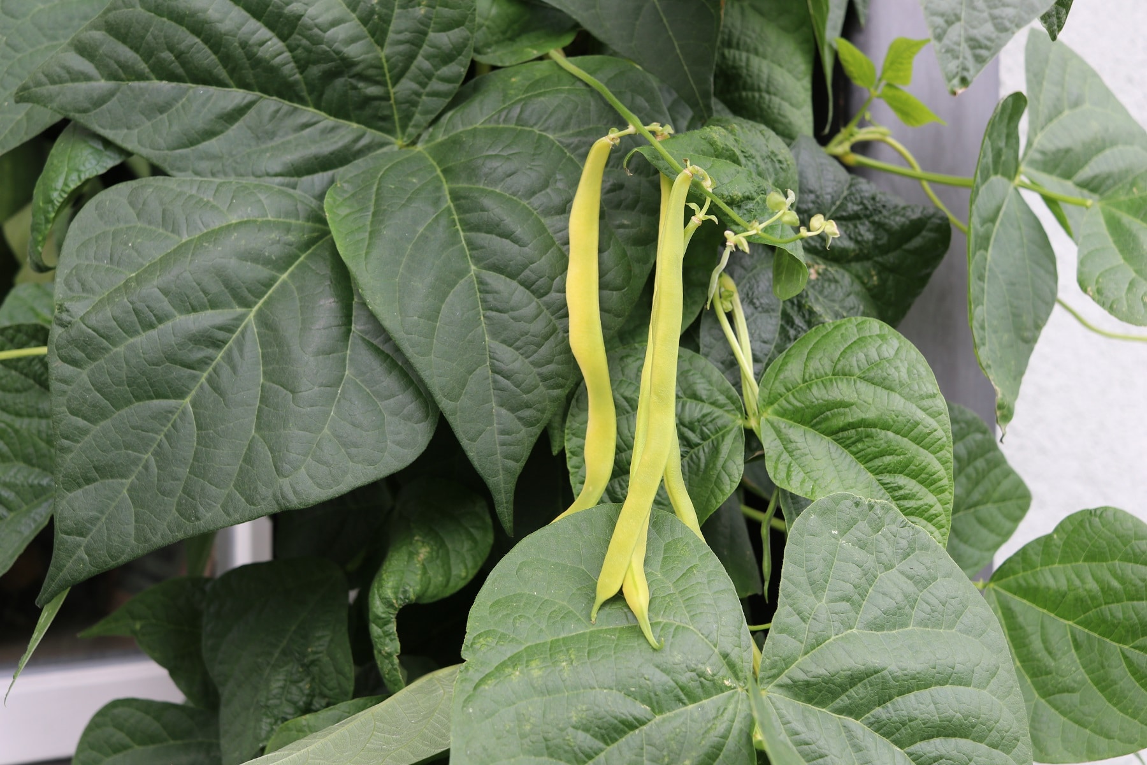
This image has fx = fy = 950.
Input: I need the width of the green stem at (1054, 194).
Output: 0.003m
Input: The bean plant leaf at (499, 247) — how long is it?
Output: 0.148m
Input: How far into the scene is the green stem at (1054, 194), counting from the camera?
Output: 0.391m
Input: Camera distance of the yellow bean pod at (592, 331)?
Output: 0.291m
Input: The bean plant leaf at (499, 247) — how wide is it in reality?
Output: 0.105m
